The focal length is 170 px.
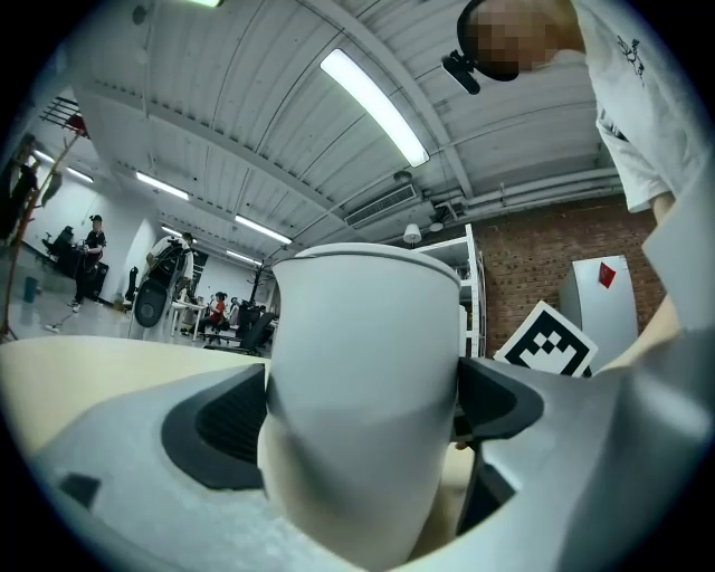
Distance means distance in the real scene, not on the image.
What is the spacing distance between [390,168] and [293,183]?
4.582 feet

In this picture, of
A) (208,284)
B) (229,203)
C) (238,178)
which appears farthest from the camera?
(208,284)

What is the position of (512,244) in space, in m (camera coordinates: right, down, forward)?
(1.810, -0.493, 1.591)

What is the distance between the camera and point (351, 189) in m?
2.34

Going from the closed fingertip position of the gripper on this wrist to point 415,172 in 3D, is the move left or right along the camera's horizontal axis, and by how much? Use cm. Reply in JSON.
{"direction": "right", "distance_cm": 67.9}

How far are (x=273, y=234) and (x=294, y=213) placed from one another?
60.1cm

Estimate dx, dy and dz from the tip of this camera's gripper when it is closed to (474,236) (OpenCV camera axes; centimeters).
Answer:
(151.9, -71.4, 187.1)

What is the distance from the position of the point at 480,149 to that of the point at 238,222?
4.62 meters

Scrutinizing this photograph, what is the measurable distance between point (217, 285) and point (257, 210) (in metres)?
3.46

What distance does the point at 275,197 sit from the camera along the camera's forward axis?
2.63m

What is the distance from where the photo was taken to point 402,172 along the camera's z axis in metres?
1.53

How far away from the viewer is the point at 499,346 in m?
1.43

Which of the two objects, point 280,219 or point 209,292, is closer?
point 280,219

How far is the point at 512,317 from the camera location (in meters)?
1.43

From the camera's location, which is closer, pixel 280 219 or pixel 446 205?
pixel 446 205

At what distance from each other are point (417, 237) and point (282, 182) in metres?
2.01

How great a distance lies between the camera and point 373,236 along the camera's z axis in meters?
2.93

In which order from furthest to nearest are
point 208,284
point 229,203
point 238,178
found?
point 208,284
point 229,203
point 238,178

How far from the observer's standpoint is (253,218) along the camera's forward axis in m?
3.26

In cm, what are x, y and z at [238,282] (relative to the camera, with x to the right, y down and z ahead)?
(-420.8, -10.7, 506.7)

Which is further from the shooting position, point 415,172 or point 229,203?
point 229,203

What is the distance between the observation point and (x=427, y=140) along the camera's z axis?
1.41 meters

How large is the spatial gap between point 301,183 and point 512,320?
3.26 metres

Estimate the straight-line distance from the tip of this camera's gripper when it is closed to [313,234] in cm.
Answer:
398.4

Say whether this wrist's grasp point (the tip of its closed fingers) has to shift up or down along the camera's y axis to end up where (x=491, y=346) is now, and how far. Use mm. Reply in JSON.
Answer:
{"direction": "down", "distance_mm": 615}

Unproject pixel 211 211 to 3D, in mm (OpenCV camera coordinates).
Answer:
(-3261, -1611, 2803)

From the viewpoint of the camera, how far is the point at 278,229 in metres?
3.65
